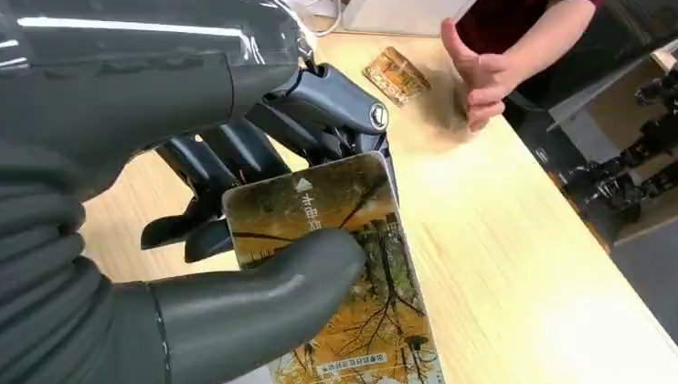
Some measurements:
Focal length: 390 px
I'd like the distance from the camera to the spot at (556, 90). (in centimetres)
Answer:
75.6
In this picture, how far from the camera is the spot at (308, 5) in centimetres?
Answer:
42.7
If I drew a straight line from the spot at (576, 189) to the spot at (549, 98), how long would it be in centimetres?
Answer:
188.7
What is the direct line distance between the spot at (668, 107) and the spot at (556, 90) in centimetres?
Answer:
149.2
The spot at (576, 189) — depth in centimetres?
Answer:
232.9
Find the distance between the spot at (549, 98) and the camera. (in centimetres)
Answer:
76.2
